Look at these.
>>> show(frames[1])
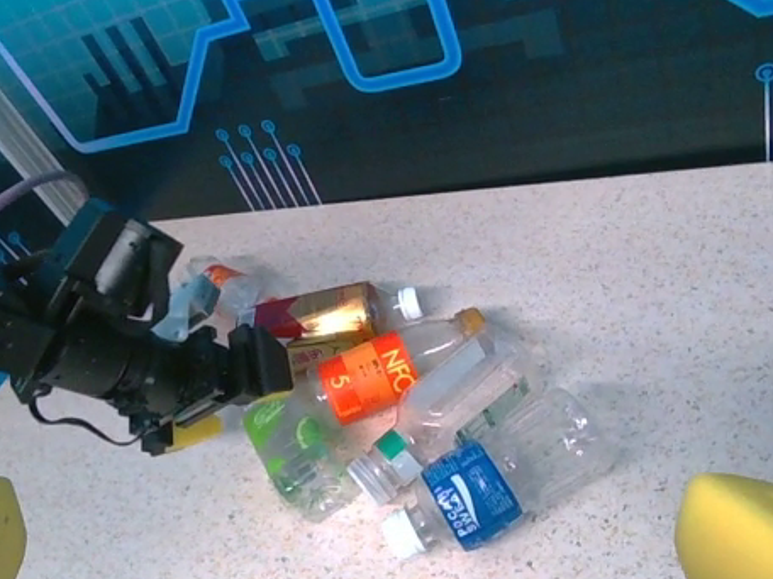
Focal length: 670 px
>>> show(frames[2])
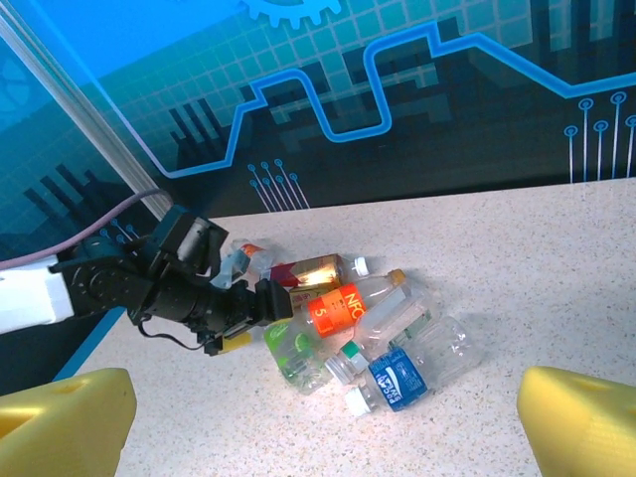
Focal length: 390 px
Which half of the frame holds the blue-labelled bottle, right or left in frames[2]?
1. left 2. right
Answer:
2.
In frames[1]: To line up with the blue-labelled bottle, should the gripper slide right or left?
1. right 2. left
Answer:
1.
